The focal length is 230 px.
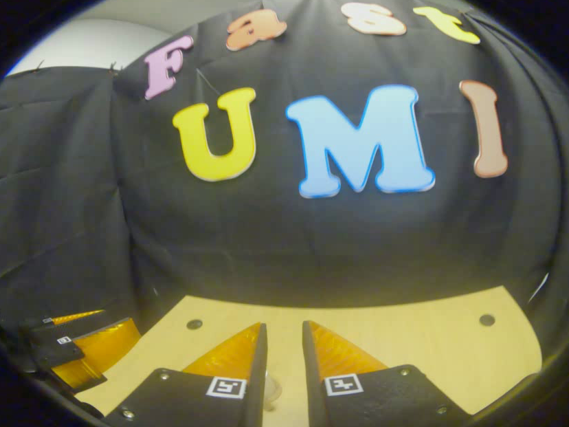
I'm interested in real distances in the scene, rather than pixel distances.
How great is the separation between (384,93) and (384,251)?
53.3 centimetres

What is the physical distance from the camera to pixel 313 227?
2.166 feet

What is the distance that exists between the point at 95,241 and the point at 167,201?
0.506 meters

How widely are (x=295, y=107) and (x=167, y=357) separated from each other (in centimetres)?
99.3

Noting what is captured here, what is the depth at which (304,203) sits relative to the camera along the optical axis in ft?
2.145

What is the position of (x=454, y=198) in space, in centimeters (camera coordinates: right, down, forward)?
(49.4, -5.6, 50.2)

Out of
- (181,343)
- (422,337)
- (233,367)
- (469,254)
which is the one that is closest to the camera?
(233,367)

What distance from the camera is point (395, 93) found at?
0.492 metres

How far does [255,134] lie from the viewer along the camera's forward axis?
0.660 meters

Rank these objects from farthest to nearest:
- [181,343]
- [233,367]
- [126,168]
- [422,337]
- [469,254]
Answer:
[126,168], [181,343], [469,254], [422,337], [233,367]

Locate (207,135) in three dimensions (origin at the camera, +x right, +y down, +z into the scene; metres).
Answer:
(-0.276, -0.321, 0.723)

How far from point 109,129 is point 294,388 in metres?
1.384

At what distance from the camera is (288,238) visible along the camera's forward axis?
695 mm

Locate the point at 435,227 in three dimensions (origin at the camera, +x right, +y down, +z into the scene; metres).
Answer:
(0.443, 0.043, 0.539)

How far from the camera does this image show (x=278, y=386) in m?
0.394

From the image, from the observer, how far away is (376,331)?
1.741ft

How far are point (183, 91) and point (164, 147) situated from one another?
0.284 metres

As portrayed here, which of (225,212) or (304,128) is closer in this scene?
(304,128)

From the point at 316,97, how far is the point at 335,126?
11.9 centimetres

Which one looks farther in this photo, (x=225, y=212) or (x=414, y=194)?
(x=225, y=212)

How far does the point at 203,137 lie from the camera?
2.377 feet

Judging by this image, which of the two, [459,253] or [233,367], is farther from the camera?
[459,253]

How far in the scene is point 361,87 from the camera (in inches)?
20.76
